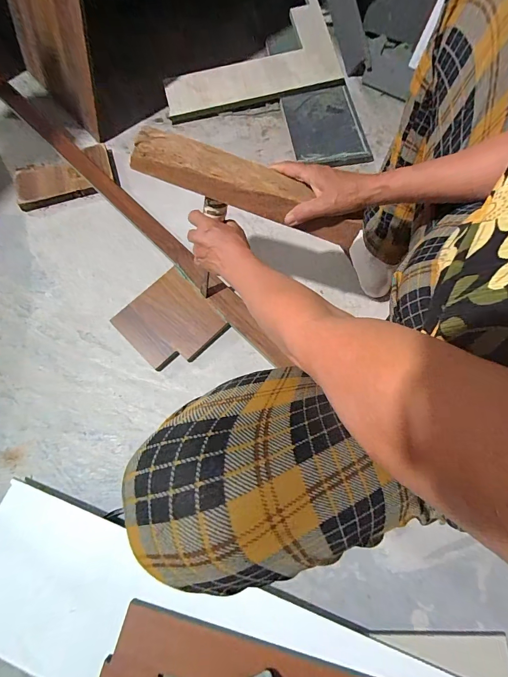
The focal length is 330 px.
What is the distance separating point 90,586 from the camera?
1.565 ft

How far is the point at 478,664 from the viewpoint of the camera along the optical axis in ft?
1.510

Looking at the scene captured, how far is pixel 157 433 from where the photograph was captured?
8.04 inches

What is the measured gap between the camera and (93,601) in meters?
0.469

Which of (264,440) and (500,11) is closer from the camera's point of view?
(264,440)

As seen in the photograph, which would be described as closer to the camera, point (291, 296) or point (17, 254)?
point (291, 296)

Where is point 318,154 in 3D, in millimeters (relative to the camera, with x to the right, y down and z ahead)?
(150, -427, 775)

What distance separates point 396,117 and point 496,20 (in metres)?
0.539

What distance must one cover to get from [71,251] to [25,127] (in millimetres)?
388

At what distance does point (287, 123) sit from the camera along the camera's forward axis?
0.818m

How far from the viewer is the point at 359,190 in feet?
1.336

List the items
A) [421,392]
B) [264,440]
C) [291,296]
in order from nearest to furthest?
1. [421,392]
2. [264,440]
3. [291,296]

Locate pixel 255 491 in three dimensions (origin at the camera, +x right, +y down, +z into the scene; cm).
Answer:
(0.1, 8.0, 17.6)

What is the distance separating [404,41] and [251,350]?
0.937 m

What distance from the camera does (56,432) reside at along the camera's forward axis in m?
0.582

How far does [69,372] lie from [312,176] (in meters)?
0.533

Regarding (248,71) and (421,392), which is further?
(248,71)

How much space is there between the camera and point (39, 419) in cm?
58.7

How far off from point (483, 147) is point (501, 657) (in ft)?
2.179

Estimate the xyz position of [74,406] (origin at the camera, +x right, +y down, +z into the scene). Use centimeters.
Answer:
(-32.2, 12.2, 60.0)

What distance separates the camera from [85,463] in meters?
0.565

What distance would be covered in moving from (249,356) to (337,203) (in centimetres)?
32.1

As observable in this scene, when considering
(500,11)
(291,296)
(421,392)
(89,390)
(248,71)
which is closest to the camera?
(421,392)
